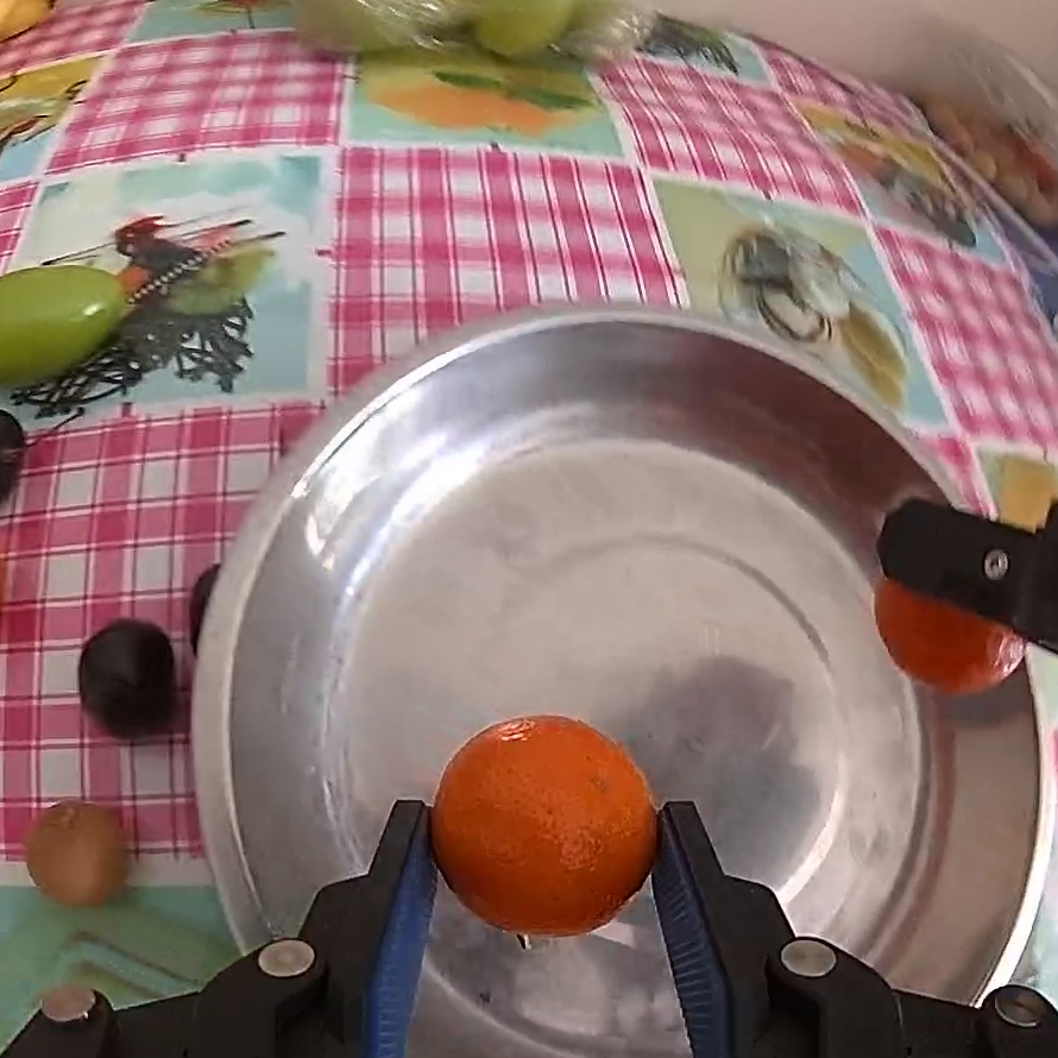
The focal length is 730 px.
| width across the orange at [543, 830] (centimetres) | 3.5 |
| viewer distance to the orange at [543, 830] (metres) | 0.104 |
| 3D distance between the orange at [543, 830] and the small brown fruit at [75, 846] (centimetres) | 10.4 |
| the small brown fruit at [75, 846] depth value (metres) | 0.129 |
